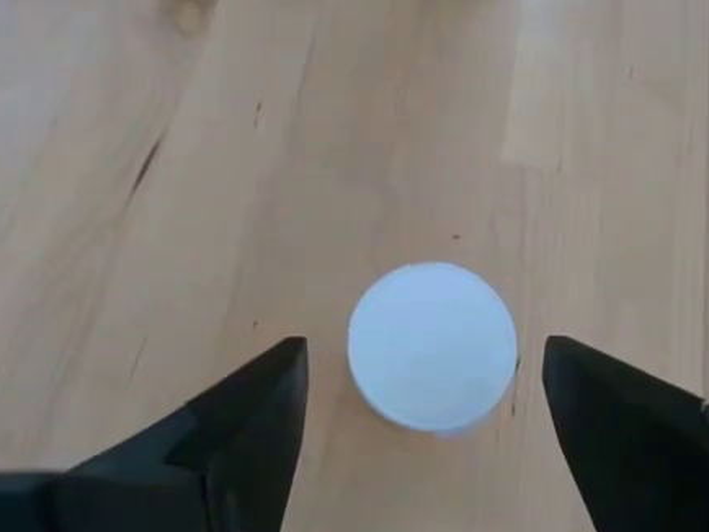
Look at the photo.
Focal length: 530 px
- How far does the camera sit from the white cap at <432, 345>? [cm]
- The white cap at <432, 345> sits about 13.6 cm away.
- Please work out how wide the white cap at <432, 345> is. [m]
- The white cap at <432, 345>: about 0.044 m.
